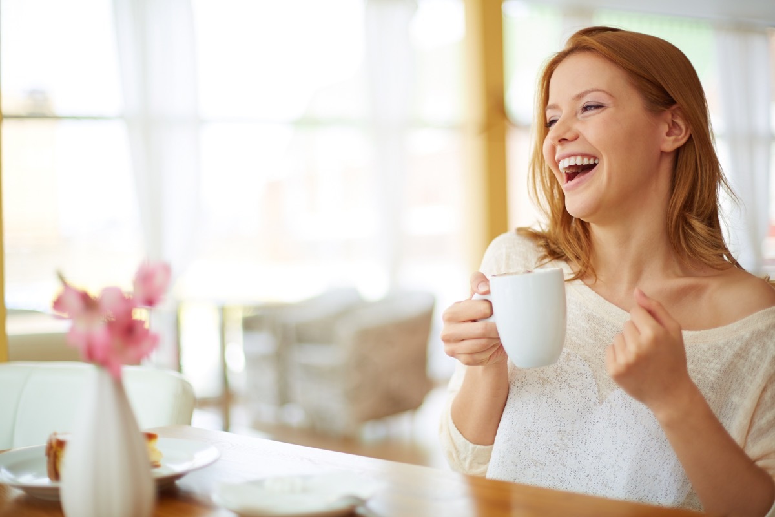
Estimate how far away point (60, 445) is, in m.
0.846
